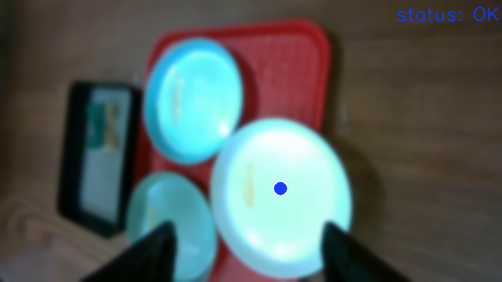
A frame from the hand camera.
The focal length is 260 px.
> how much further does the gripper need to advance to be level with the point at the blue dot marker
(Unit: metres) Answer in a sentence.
The axial distance from the jaws to the point at the blue dot marker is 0.195 meters.
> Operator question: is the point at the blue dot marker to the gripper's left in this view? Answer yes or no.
No.
